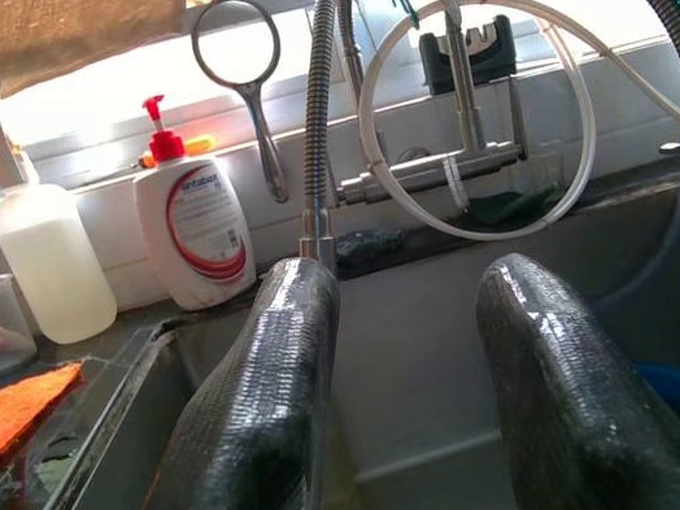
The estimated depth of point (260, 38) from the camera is 50.3cm.
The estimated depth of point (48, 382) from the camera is 41.2cm.
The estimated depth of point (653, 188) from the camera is 49.7cm.
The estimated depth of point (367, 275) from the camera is 48.7cm.
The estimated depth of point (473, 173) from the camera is 48.6cm.
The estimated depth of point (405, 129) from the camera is 52.4cm.
